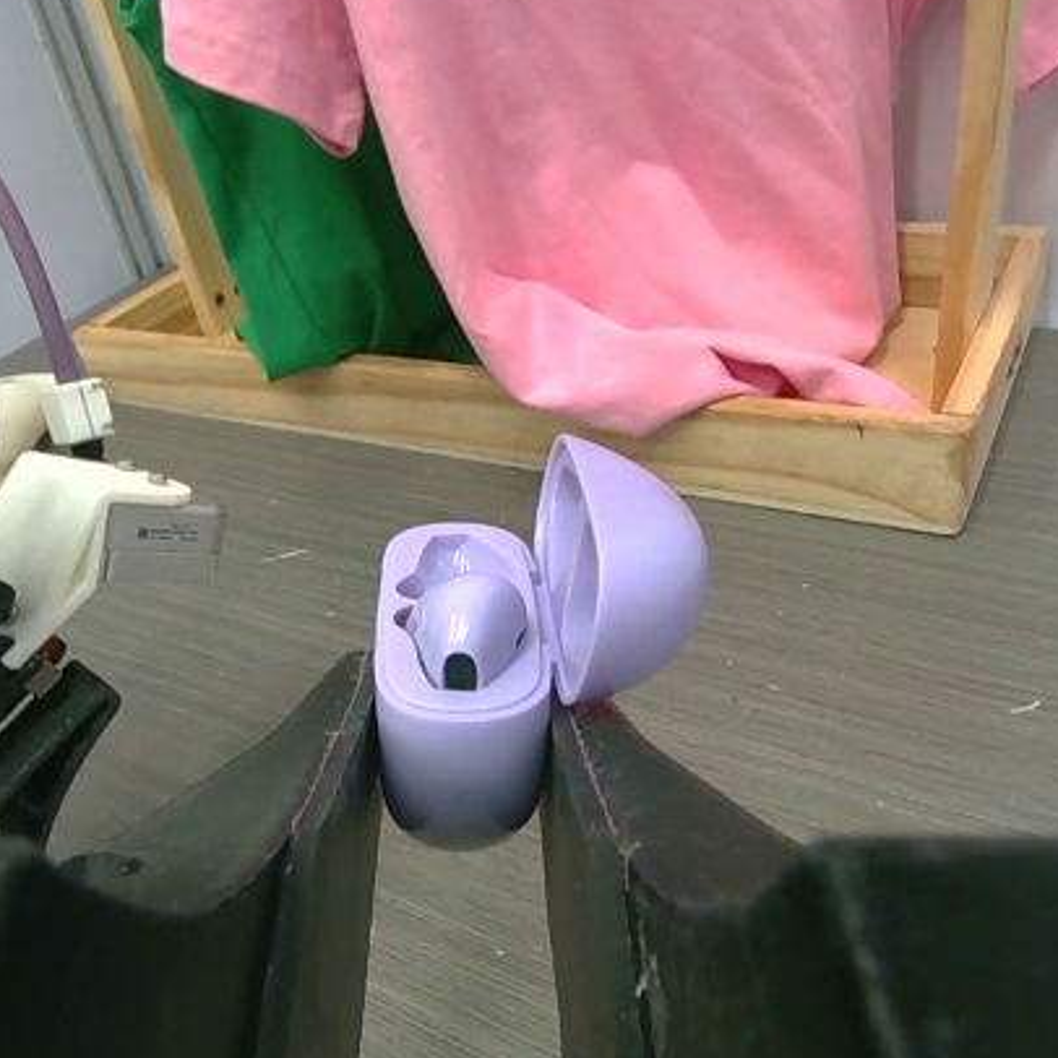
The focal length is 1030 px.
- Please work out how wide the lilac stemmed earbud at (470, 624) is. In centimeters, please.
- Somewhere near 1.4cm.
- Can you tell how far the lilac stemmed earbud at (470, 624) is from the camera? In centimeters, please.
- The lilac stemmed earbud at (470, 624) sits about 11.4cm away.
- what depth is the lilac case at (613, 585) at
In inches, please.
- 4.2in.
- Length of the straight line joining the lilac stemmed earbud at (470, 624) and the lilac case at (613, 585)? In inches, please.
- I get 0.7in.
